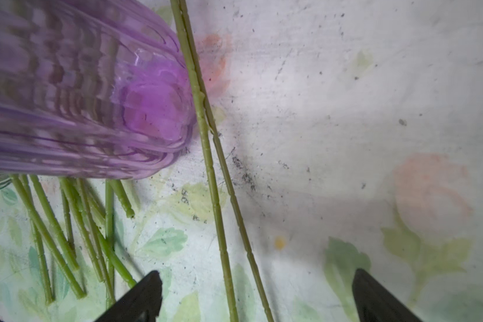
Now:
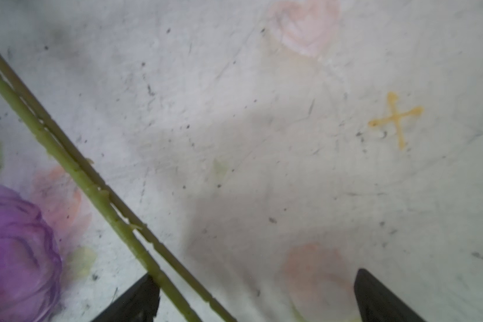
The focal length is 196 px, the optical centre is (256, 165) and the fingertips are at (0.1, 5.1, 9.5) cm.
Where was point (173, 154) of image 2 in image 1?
[319, 40]
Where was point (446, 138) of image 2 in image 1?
out of view
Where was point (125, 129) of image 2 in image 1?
[280, 10]
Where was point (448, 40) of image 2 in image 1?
out of view
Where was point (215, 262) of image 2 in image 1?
[330, 147]
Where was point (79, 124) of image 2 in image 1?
[239, 0]
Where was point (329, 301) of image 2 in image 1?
[437, 213]
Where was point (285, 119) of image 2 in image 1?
[456, 21]
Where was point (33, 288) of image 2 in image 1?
[177, 126]
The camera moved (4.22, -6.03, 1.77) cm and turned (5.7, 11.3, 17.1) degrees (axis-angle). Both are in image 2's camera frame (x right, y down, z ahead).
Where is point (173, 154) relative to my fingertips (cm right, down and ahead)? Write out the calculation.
Same point in image 1: (319, 40)
Lens distortion: small, but non-square pixels can throw off triangulation
Depth: about 11.8 cm
Right of the camera = (x - centre x) * depth / focal length = (173 - 256) * 11.8 / 196 = -5.0 cm
Down from the camera = (y - centre y) * depth / focal length = (154 - 165) * 11.8 / 196 = -0.7 cm
From the fingertips = (right, down, depth) - fingertips = (-5.0, -0.7, 11.8) - (0.1, 5.1, 9.5) = (-5.1, -5.8, 2.3) cm
Would closing now pinch that exact spot? no
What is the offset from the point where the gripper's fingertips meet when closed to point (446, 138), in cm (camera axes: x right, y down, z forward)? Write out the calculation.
Same point in image 1: out of view, so can't triangulate
Depth: about 10.2 cm
Right of the camera = (x - centre x) * depth / focal length = (446 - 256) * 10.2 / 196 = 9.9 cm
Down from the camera = (y - centre y) * depth / focal length = (138 - 165) * 10.2 / 196 = -1.4 cm
From the fingertips = (right, down, depth) - fingertips = (9.9, -1.4, 10.2) - (0.1, 5.1, 9.5) = (9.8, -6.5, 0.7) cm
Would closing now pinch that exact spot? no
